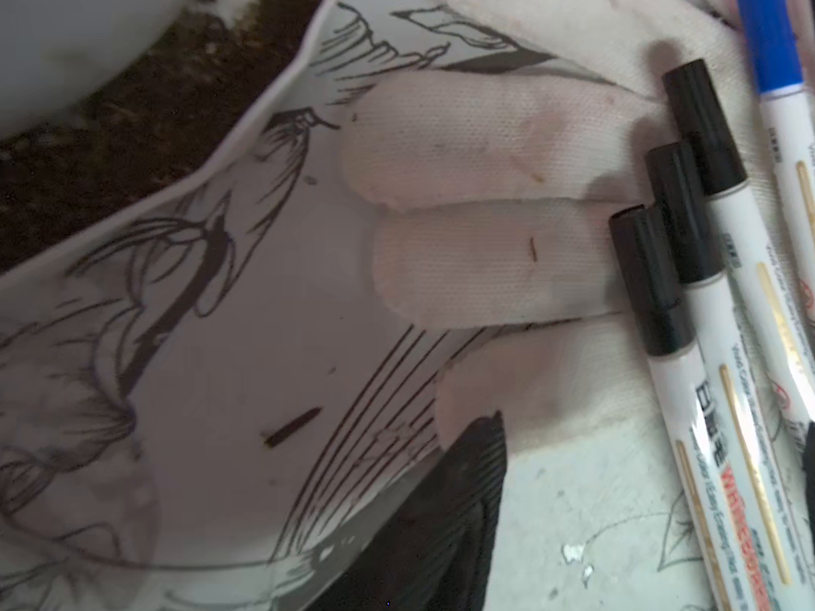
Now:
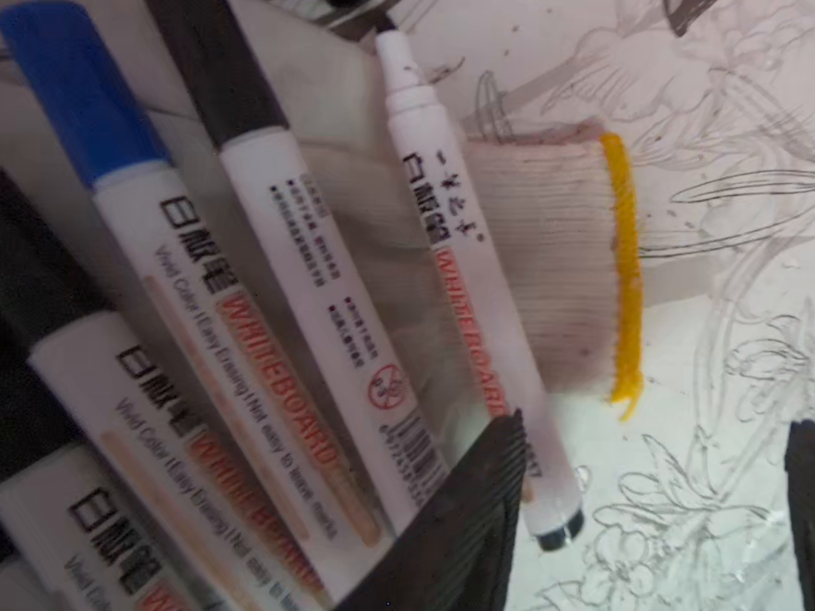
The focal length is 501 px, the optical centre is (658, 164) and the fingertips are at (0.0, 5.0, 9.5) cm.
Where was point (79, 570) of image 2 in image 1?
[737, 354]
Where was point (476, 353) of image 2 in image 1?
out of view
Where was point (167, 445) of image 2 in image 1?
[784, 283]
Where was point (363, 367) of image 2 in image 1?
out of view
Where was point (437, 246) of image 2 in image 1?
out of view
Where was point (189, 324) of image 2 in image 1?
out of view
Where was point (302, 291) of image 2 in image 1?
out of view
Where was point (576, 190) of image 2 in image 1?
out of view
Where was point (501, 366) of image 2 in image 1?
out of view
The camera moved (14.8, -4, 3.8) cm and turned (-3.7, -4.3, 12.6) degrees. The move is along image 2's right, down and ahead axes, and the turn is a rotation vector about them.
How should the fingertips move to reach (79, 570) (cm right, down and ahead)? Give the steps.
In image 1: (737, 354)
Lens distortion: small
Without the rotation = (737, 354) rotated by (3.7, 4.3, -12.6) degrees = (810, 295)
Disparity in x = 810 − 79 = 731 px
Pixels from centre = 810 − 658 = 152 px
Depth = (focal length × move right − pixels from centre × move ahead) / disparity = (501 × 14.8 − 152 × 3.8) / 731 = (7414.8 − 577.6) / 731 = 6837.2 / 731 = 9.4 cm
Right of the camera ≈ -10.9 cm
Down from the camera ≈ 7.2 cm
From the fingertips = (right, down, depth) − fingertips = (-10.9, 7.2, 9.4) − (0.0, 5.0, 9.5) = (-10.9, 2.2, -0.1) cm
If I closed now, would that point be between the fingertips? no
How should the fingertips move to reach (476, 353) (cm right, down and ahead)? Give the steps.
In image 1: out of view, so can't triangulate
Depth ≈ 11.6 cm
Right of the camera ≈ -4.2 cm
Down from the camera ≈ 4.1 cm
From the fingertips = (right, down, depth) − fingertips = (-4.2, 4.1, 11.6) − (0.0, 5.0, 9.5) = (-4.2, -0.9, 2.1) cm
If I closed now, would that point be between the fingertips? no
